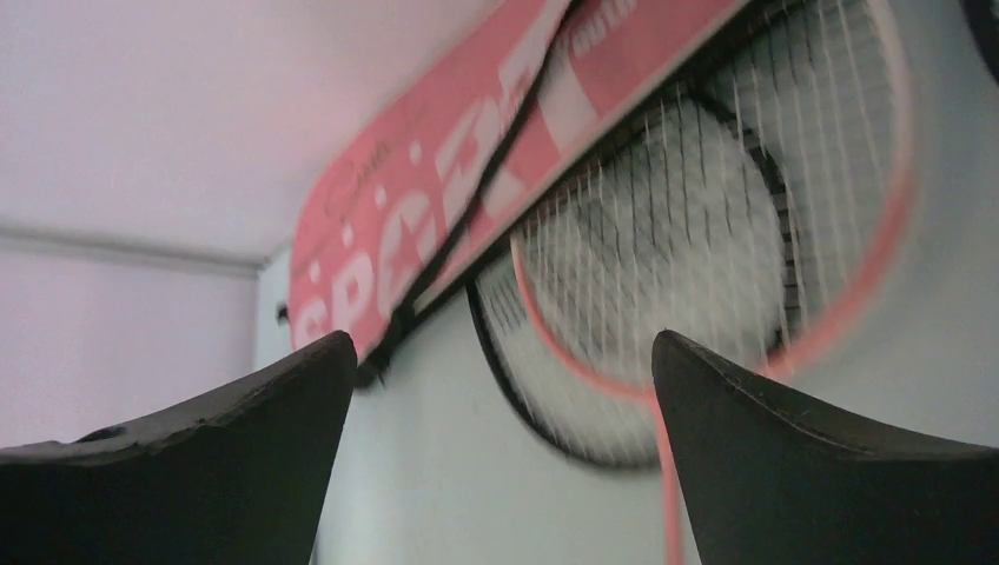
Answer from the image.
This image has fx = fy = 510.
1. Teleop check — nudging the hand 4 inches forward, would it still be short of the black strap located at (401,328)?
Yes
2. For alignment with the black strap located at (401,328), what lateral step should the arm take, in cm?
Left 7.7 centimetres
